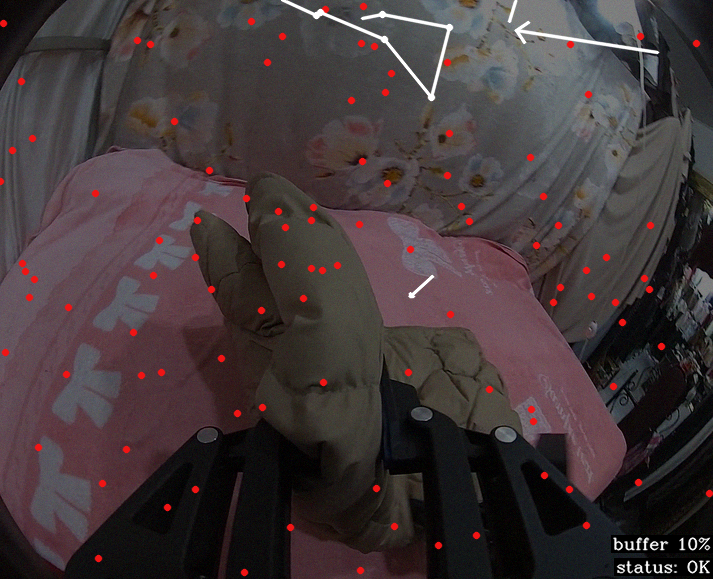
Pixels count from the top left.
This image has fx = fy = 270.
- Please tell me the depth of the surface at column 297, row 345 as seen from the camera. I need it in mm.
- 76 millimetres
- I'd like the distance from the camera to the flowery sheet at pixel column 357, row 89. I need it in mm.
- 538 millimetres
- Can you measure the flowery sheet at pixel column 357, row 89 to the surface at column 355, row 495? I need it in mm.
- 721 millimetres
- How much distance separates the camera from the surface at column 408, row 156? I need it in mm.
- 722 millimetres
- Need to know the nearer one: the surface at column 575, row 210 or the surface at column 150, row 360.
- the surface at column 150, row 360
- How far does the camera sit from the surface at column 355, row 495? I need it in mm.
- 71 millimetres
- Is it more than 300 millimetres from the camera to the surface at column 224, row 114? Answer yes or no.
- yes
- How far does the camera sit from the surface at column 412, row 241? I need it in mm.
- 819 millimetres
